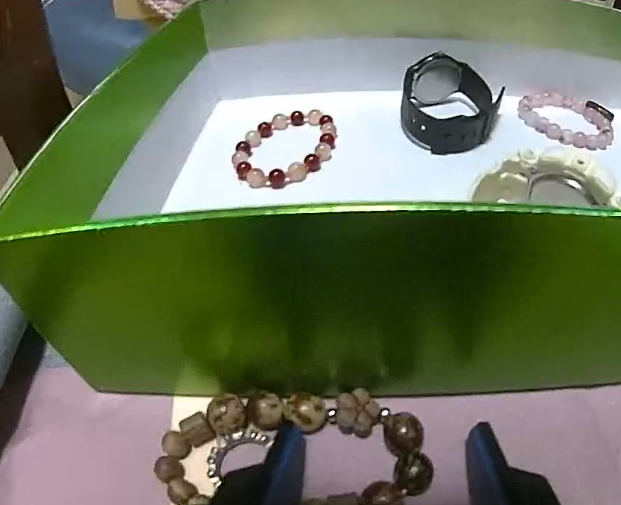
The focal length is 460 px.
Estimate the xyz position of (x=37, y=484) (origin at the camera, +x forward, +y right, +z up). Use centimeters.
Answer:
(11.5, -9.3, -6.9)

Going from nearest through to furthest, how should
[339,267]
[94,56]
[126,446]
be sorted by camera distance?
1. [339,267]
2. [126,446]
3. [94,56]

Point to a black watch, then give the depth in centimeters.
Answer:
[447,103], 24.5 centimeters

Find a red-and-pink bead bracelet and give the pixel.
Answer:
(284, 150)

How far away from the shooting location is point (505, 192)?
15.0 cm

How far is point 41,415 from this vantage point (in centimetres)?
13.4

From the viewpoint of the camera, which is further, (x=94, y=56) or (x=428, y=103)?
(x=94, y=56)

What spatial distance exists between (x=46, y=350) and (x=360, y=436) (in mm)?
123

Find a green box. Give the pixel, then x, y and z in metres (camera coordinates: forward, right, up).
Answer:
(421, 301), at (0.094, 0.023, -0.010)

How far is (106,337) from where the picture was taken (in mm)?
114

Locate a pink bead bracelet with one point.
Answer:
(566, 120)

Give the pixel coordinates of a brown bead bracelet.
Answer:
[354,442]

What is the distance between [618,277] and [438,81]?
0.184 metres

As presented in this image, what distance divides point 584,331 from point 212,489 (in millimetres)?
109

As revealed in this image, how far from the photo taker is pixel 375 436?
11.9cm

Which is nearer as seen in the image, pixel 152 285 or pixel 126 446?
pixel 152 285

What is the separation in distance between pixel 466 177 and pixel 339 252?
0.135m

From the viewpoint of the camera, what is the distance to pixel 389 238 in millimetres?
82

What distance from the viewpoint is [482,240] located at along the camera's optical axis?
0.261ft

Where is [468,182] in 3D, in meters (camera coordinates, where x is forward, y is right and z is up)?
(0.197, 0.070, 0.033)

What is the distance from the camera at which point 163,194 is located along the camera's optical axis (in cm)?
20.6

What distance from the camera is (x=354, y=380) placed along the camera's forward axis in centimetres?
12.0
